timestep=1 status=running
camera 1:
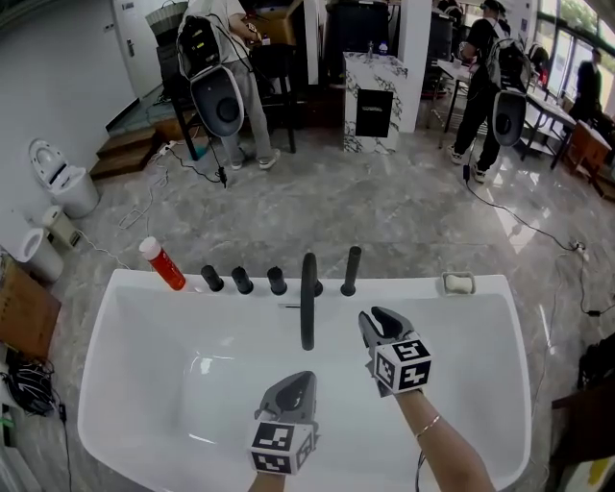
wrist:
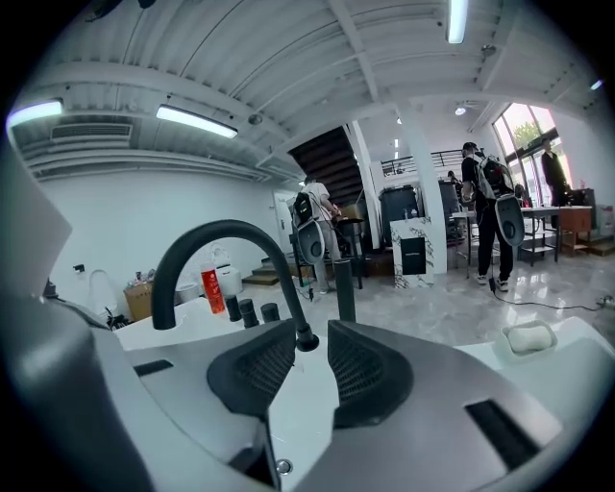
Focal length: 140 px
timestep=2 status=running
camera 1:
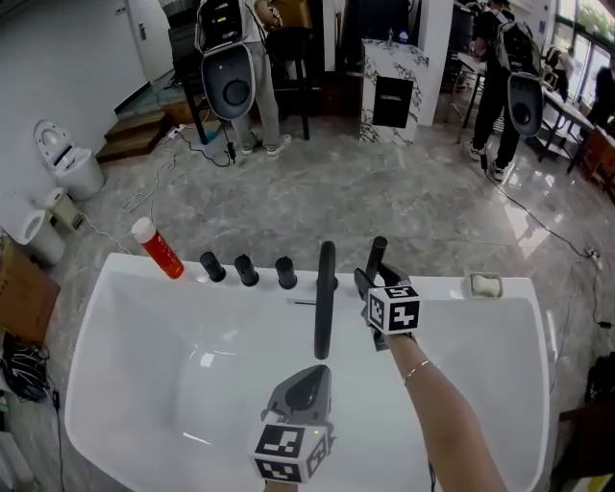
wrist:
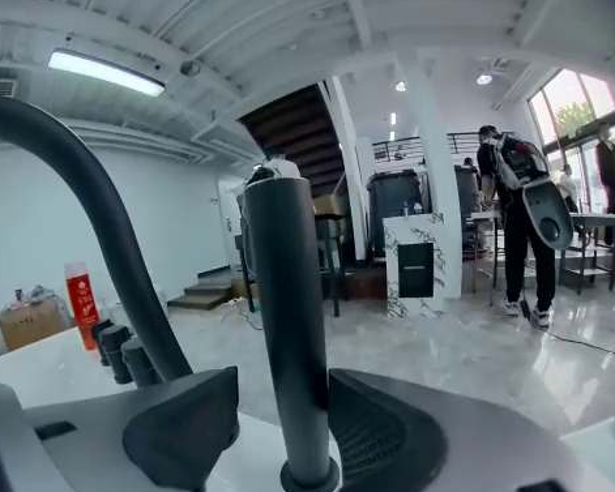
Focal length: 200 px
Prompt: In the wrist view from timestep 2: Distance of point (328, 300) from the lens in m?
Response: 2.37 m.

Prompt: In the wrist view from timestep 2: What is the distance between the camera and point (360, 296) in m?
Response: 2.35 m.

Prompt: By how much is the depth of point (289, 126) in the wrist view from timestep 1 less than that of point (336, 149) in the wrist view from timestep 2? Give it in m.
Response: 1.11 m.

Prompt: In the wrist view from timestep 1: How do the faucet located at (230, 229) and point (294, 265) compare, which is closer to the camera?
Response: The faucet located at (230, 229).

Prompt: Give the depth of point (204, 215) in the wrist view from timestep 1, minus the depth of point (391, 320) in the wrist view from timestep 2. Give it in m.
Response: 1.23 m.

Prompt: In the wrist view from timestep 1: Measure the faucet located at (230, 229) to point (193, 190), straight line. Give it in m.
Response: 3.75 m.

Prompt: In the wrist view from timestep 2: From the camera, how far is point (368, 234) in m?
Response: 2.65 m.

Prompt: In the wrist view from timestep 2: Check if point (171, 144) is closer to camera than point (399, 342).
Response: No.

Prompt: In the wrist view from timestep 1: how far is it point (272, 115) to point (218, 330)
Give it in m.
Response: 3.32 m.

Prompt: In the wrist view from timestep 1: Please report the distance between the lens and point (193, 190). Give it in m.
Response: 2.70 m.

